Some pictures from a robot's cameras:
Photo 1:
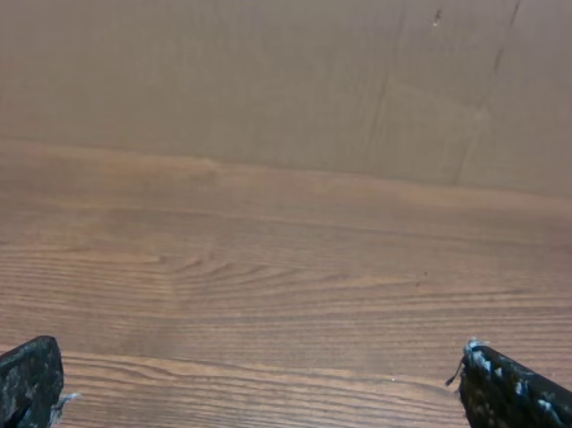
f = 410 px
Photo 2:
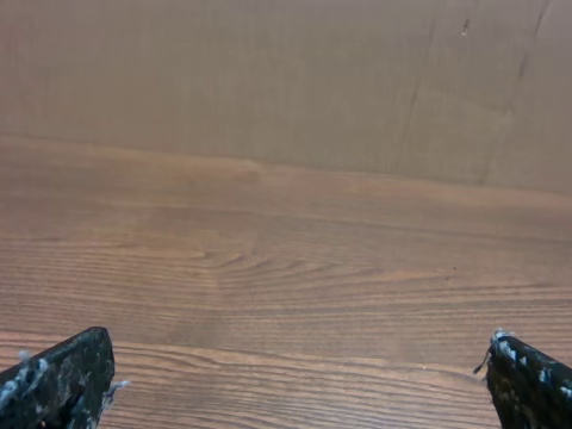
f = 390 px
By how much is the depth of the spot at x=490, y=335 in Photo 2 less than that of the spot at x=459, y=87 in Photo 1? 253mm.
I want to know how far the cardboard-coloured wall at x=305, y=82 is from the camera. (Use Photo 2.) 567mm.
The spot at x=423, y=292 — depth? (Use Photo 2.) 374mm.
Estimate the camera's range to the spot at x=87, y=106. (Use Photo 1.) 576mm.
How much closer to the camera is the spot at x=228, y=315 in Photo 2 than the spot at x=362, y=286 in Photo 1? 66mm.
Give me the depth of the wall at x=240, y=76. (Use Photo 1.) 566mm.
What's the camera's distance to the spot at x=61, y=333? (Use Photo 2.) 301mm.
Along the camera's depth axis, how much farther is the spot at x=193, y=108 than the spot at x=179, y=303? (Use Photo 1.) 240mm.
